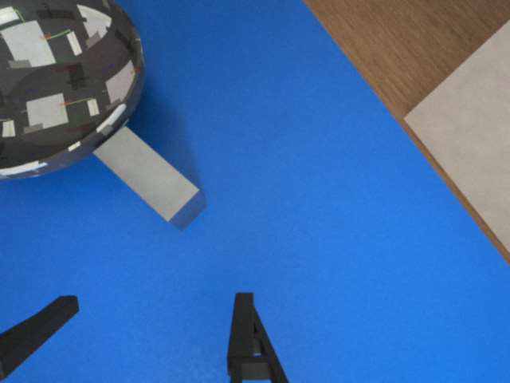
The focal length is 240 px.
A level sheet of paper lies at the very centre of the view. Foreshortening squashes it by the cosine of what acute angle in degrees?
18°.
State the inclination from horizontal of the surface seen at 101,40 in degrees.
36°.
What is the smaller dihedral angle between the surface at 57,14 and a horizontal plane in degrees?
51°.
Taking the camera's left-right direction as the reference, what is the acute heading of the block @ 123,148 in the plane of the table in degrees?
40°.
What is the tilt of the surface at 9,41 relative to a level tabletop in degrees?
37°.
